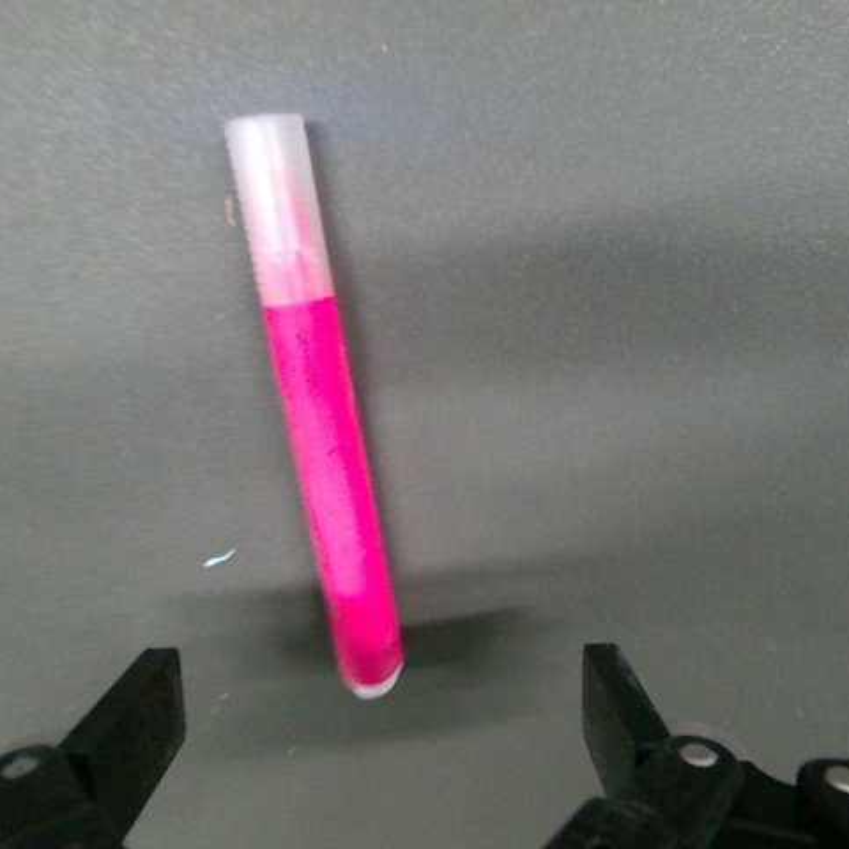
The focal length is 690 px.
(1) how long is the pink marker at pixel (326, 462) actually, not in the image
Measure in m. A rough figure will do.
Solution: 0.14m
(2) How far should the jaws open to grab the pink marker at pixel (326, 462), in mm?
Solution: 16mm
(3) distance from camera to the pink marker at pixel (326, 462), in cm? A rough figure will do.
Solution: 15cm
